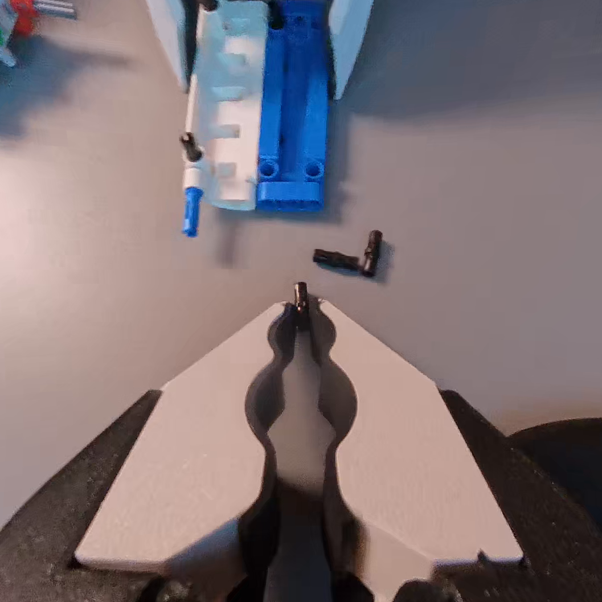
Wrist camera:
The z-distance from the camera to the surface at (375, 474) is seven centimetres.
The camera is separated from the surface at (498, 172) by eighteen centimetres.
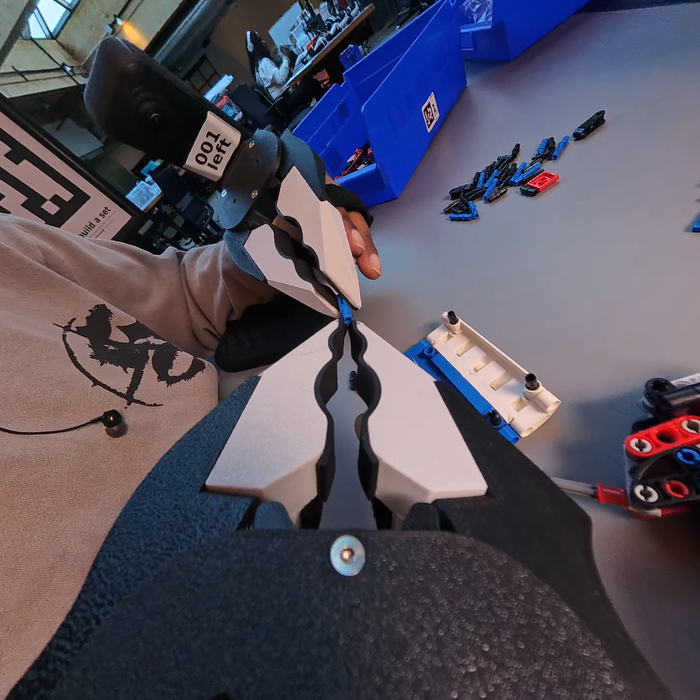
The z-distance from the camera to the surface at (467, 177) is thirty-one centimetres.
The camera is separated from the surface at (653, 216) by seventeen centimetres.
